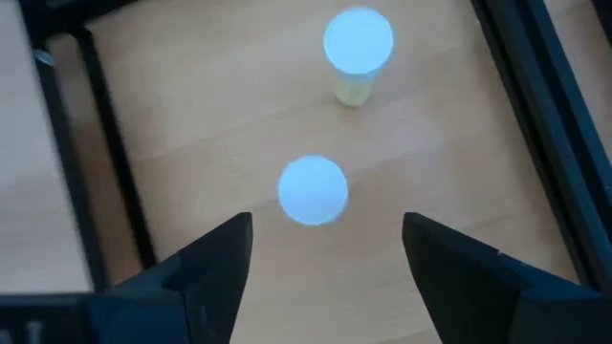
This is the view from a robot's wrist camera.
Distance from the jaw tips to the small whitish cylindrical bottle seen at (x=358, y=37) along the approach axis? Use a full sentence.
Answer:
The forward distance from the fingertips along the gripper's axis to the small whitish cylindrical bottle seen at (x=358, y=37) is 1.2 inches.
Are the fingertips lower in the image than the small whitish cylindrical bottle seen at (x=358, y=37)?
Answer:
Yes.
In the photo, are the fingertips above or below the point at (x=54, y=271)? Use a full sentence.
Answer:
The fingertips appear above the point at (x=54, y=271) in the photo.
